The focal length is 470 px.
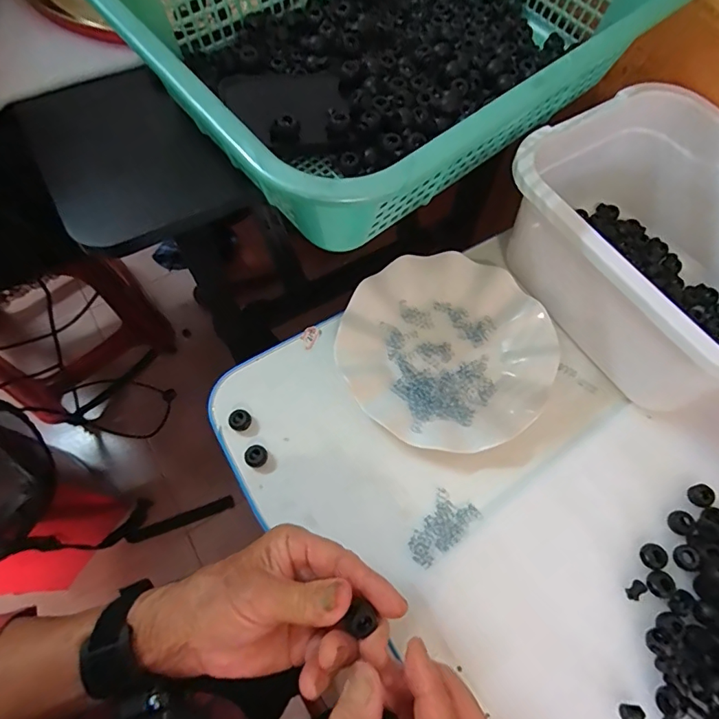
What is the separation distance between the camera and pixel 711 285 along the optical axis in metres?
0.45

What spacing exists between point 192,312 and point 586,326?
101.2cm

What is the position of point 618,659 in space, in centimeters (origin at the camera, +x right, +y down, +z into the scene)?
(18.0, 20.8, 32.5)

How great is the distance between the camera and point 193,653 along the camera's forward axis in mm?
275

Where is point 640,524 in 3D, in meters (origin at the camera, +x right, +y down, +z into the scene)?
(0.218, 0.128, 0.364)

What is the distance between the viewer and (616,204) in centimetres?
48.9

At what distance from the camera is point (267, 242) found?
1.786ft

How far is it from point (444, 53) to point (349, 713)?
46.4 cm

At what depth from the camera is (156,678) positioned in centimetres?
28.8

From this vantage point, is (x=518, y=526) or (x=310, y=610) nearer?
(x=310, y=610)

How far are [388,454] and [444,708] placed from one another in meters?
0.19

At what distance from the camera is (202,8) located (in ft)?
1.27

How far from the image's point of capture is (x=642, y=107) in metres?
0.40

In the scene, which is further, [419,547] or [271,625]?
[419,547]

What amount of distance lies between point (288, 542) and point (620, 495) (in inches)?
10.52

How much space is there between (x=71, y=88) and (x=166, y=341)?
763 mm

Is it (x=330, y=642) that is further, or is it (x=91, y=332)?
(x=91, y=332)

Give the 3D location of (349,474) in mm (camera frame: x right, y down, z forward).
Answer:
(-8, 94, 382)

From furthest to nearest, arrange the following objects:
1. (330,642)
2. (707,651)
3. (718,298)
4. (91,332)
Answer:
(91,332)
(718,298)
(707,651)
(330,642)

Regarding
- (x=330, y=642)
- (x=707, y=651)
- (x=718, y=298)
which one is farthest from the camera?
(x=718, y=298)

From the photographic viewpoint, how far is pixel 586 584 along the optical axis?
0.35 m

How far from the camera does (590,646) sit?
328 millimetres

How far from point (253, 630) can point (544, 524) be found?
23.1 cm
